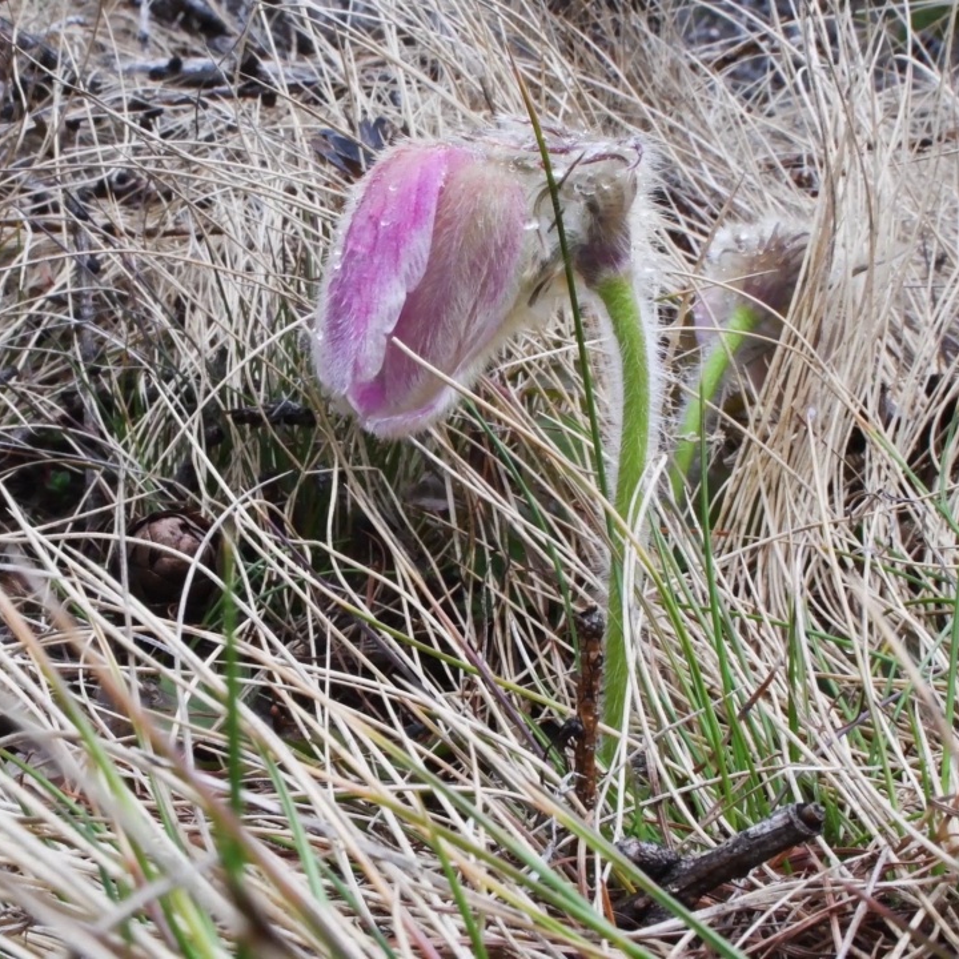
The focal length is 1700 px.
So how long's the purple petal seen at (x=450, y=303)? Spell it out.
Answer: three centimetres
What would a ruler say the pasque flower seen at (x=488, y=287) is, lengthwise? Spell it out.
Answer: eight centimetres
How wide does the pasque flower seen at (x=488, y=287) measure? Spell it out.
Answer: four centimetres
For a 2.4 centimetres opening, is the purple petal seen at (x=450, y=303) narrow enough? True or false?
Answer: true
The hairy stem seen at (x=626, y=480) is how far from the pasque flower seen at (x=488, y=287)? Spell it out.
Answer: three centimetres
